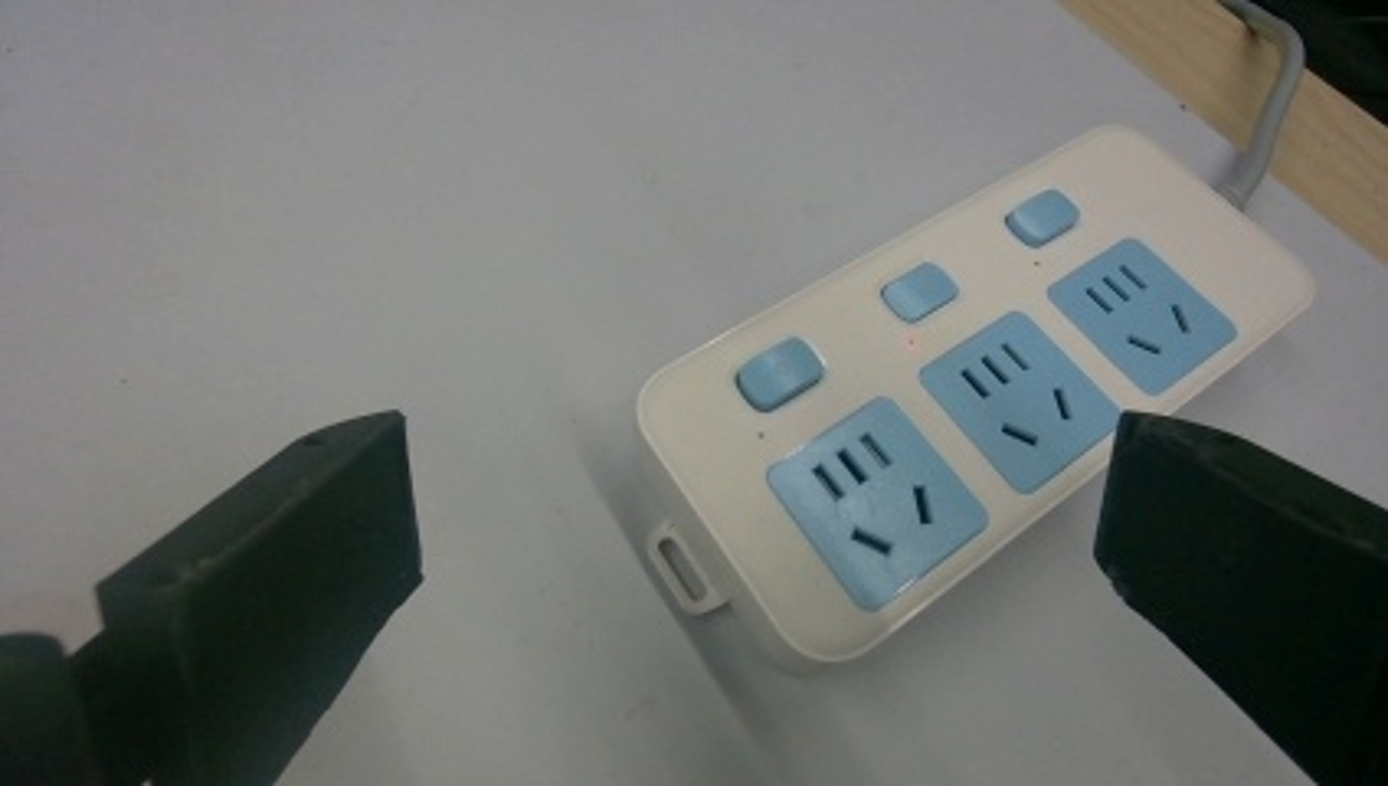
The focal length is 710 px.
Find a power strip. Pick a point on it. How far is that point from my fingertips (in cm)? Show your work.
Where the fingertips would meet: pixel (749, 433), depth ≈ 11.2 cm
Power strip: pixel (983, 394), depth ≈ 15.5 cm
Forward = object depth − fingertip depth = 15.5 − 11.2 = 4.3 cm
Right of the fingertips ≈ 5.4 cm
Down from the fingertips ≈ -0.6 cm
Total distance = √(forward² + right² + down²) = √(4.3² + 5.4² + (-0.6)²) = 6.9 cm
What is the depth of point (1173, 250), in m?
0.18
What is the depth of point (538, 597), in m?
0.16
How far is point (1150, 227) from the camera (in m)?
0.18
